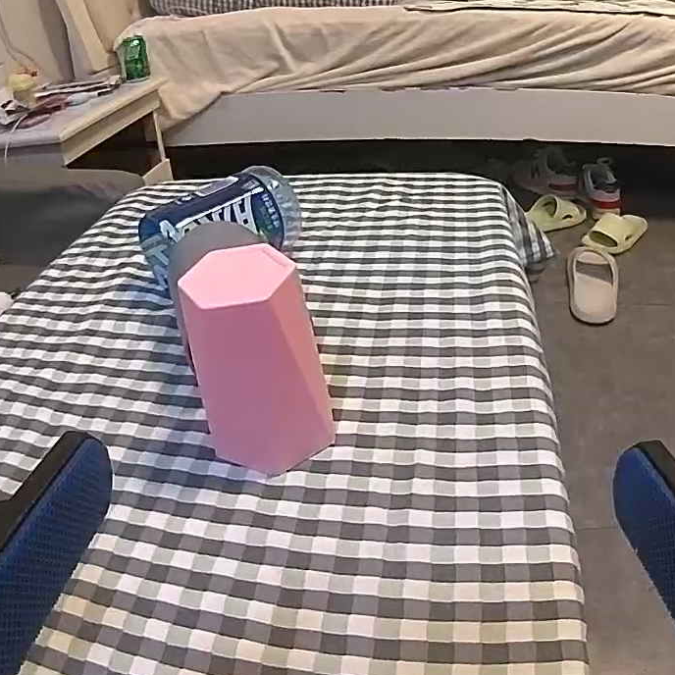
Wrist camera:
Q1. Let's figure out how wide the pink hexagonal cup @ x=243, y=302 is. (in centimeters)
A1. 5.6

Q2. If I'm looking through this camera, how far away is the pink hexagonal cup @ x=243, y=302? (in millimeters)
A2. 244

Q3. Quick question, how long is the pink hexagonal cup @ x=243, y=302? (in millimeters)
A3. 109

